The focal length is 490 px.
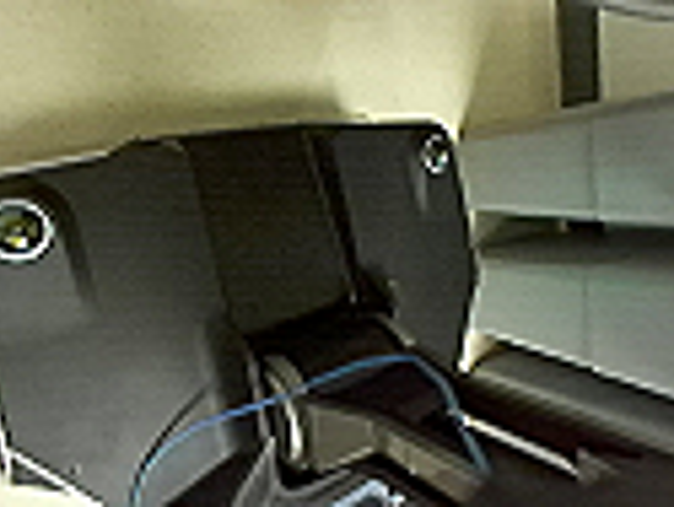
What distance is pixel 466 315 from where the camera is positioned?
77.9cm

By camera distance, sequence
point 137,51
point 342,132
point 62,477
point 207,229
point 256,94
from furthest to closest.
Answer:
point 256,94
point 137,51
point 342,132
point 207,229
point 62,477

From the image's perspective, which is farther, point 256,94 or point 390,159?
point 256,94

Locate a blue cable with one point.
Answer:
[342, 369]

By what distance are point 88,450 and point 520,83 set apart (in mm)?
1300

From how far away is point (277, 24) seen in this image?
89.6 centimetres

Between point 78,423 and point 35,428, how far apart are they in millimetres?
36

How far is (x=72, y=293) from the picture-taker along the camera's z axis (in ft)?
1.552

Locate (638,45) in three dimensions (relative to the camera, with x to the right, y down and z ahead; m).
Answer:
(0.761, -0.524, 1.227)

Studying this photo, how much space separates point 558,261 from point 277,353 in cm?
72.7

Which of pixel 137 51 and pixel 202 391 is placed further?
pixel 137 51

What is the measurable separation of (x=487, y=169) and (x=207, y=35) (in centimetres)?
65.9

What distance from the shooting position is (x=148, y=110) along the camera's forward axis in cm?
77.7

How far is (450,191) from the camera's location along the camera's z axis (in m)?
0.763

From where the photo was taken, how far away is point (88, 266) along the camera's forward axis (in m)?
0.481

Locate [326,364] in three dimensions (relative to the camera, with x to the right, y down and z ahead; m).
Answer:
(-0.011, 0.118, 0.520)

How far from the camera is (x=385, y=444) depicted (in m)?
0.405

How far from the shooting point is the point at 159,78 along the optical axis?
2.569ft
